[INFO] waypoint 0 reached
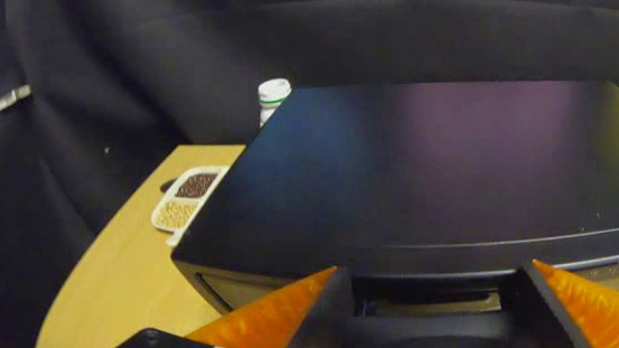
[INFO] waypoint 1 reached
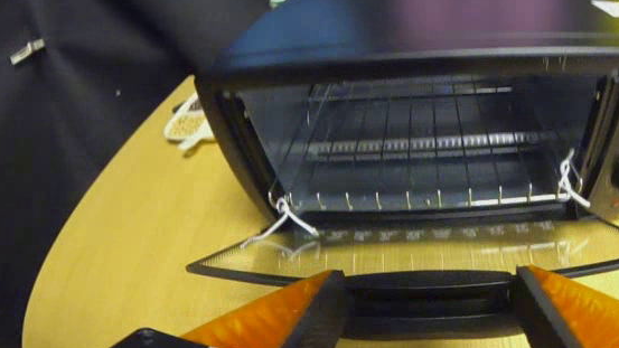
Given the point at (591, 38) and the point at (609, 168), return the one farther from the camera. point at (609, 168)
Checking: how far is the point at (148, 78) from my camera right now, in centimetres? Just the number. 78.5
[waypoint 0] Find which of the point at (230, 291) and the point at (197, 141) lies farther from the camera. point at (197, 141)
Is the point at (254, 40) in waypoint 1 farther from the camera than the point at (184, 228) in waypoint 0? Nope.
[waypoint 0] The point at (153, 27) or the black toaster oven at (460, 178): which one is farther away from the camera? point at (153, 27)
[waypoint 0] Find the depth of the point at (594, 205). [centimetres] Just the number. 14.8
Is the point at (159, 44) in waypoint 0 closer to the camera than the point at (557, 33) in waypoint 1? Nope.
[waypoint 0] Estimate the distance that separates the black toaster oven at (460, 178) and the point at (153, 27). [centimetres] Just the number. 64.7
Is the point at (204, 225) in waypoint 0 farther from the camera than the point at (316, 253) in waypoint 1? Nope.
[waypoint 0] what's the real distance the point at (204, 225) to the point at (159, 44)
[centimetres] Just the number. 56.7
